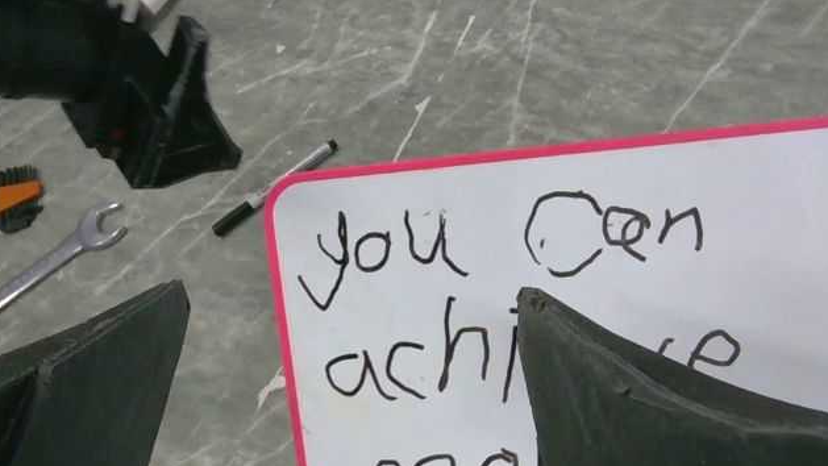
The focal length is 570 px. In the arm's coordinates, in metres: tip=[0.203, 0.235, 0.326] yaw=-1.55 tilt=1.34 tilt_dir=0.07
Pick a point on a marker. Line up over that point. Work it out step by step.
Marker: pixel (323, 153)
Where the gripper would land: (433, 419)
Gap right in the image ≈ -0.103 m
Gap up in the image ≈ 0.259 m
Image right, in the arm's axes = (cos(yaw), sin(yaw)) = (cos(-1.55), sin(-1.55)) = (0.021, -1.000)
Image up, in the arm's axes = (-sin(yaw), cos(yaw)) = (1.000, 0.021)
Move = gap right × image right + gap up × image up = -0.103 × (0.021, -1.000) + 0.259 × (1.000, 0.021) = (0.257, 0.108) m
Target = tip + move = (0.203, 0.235) + (0.257, 0.108) = (0.460, 0.343) m
Length of the move = √(0.257² + 0.108²) = 0.279 m
Lined up before the move (within 0.02 m)? 0.279 ≥ 0.02, so no
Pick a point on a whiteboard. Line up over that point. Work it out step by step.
Whiteboard: pixel (718, 238)
Where the gripper would land: (433, 419)
Gap right in the image ≈ 0.164 m
Gap up in the image ≈ 0.083 m
Image right, in the arm's axes = (cos(yaw), sin(yaw)) = (cos(-1.55), sin(-1.55)) = (0.021, -1.000)
Image up, in the arm's axes = (-sin(yaw), cos(yaw)) = (1.000, 0.021)
Move = gap right × image right + gap up × image up = 0.164 × (0.021, -1.000) + 0.083 × (1.000, 0.021) = (0.086, -0.162) m
Target = tip + move = (0.203, 0.235) + (0.086, -0.162) = (0.289, 0.073) m
Length of the move = √(0.086² + (-0.162)²) = 0.183 m
Lined up before the move (within 0.02 m)? 0.183 ≥ 0.02, so no
